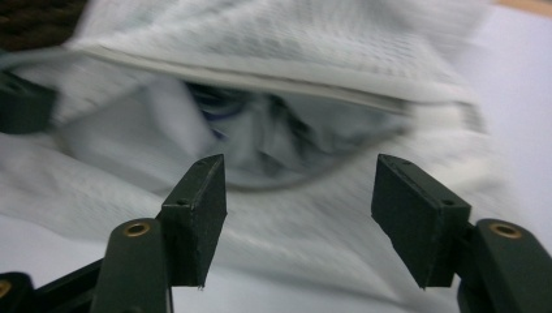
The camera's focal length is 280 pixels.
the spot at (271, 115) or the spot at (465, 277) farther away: spot at (271, 115)
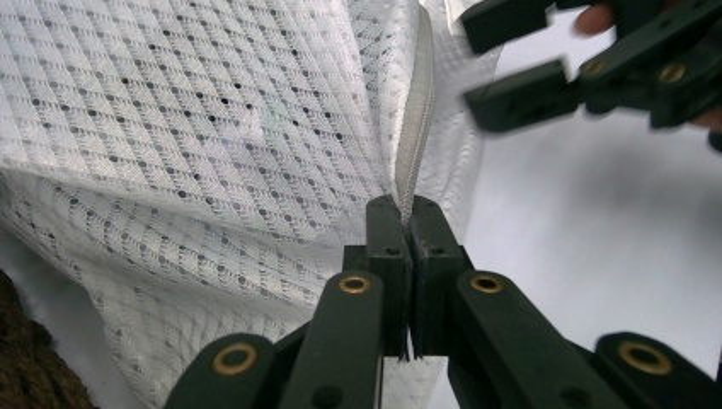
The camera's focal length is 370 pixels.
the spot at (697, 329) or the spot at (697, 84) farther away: spot at (697, 329)
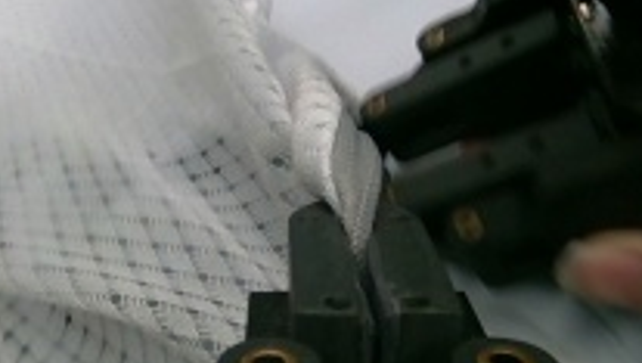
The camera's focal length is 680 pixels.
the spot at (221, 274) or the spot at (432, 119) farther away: spot at (432, 119)
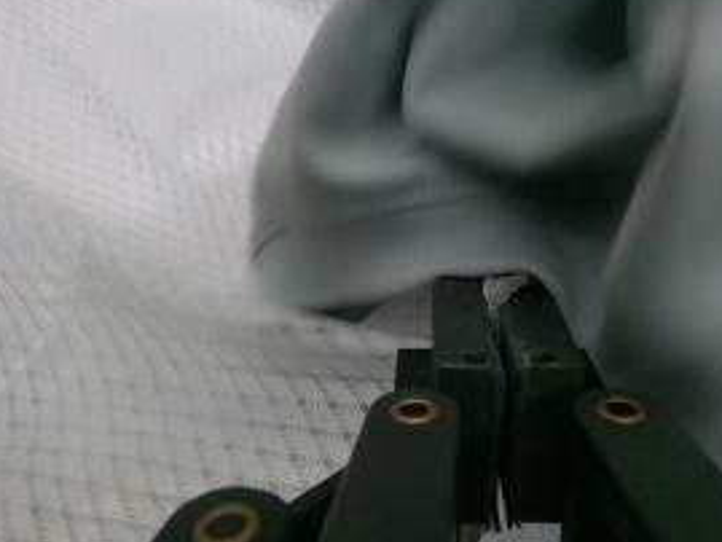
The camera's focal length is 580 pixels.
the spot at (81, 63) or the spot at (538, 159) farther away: spot at (81, 63)
